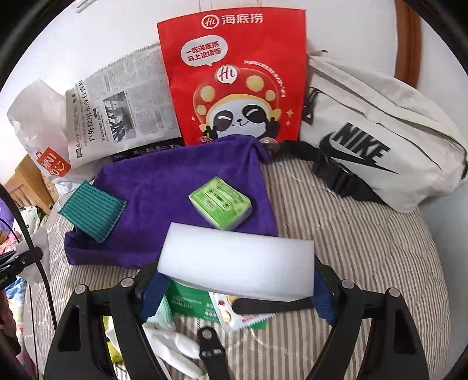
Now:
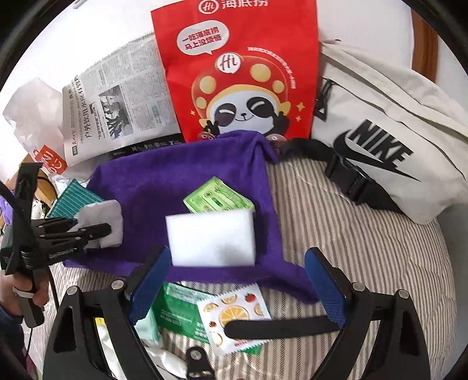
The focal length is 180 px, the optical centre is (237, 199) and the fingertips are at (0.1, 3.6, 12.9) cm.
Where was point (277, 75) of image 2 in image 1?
[269, 85]
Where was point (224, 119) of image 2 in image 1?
[222, 125]
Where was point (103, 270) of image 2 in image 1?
[113, 264]
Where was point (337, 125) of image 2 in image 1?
[322, 128]
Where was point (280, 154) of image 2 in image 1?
[272, 155]
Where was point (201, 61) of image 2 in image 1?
[202, 72]
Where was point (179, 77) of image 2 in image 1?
[181, 85]
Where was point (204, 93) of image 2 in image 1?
[205, 101]
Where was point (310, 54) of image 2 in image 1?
[298, 66]
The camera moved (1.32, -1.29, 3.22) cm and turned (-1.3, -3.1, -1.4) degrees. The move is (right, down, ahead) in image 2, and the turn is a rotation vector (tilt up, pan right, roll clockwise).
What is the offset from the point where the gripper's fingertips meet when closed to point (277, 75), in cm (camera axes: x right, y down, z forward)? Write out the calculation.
Match in image 1: (269, 85)
Lens distortion: too large to triangulate
Depth by eye ≈ 20.6 cm
Right of the camera ≈ 5.6 cm
Down from the camera ≈ -17.5 cm
Offset = (right, down, depth) - fingertips = (5.6, -17.5, 20.6) - (0.1, 3.6, 12.9) = (5.5, -21.1, 7.7) cm
If I closed now, would that point be between the fingertips? no
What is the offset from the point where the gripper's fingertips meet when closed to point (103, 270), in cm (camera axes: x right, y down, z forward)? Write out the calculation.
Match in image 1: (113, 264)
Lens distortion: too large to triangulate
Depth by eye ≈ 16.8 cm
Right of the camera ≈ -17.0 cm
Down from the camera ≈ 9.1 cm
Offset = (right, down, depth) - fingertips = (-17.0, 9.1, 16.8) - (0.1, 3.6, 12.9) = (-17.1, 5.5, 3.9) cm
If I closed now, would that point be between the fingertips? no
